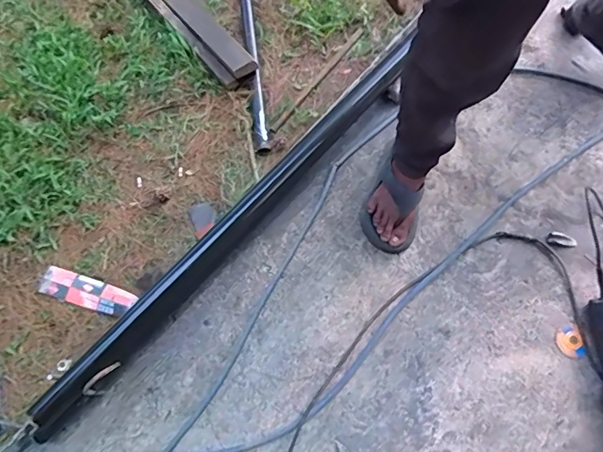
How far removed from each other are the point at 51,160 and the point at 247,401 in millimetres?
1111

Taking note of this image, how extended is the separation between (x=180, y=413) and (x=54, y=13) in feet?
5.36

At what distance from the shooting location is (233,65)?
1.61 metres

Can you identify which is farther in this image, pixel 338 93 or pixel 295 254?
pixel 338 93

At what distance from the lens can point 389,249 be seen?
0.92m

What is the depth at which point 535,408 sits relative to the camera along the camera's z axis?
0.84 metres

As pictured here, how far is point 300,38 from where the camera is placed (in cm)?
165.3

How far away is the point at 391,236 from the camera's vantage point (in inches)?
35.38

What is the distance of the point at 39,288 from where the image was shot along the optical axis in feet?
4.62

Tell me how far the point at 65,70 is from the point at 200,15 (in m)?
0.51

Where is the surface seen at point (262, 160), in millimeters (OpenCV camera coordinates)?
(-125, -210, 1491)

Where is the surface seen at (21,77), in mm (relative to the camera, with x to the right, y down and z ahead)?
(-999, -529, 1651)

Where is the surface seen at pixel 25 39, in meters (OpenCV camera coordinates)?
(-1.026, -0.695, 1.720)

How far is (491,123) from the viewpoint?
3.304 feet

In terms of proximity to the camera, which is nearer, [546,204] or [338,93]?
[546,204]

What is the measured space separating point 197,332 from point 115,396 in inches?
7.24

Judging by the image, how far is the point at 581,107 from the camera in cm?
102.5

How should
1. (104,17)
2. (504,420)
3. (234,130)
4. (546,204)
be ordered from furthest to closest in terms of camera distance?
(104,17)
(234,130)
(546,204)
(504,420)

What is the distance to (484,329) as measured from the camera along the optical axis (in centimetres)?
88.2

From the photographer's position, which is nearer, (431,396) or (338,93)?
(431,396)

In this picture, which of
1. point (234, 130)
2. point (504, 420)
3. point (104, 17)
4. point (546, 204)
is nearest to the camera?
point (504, 420)

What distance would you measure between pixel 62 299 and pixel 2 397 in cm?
30.2

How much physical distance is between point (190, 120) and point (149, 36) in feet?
1.28
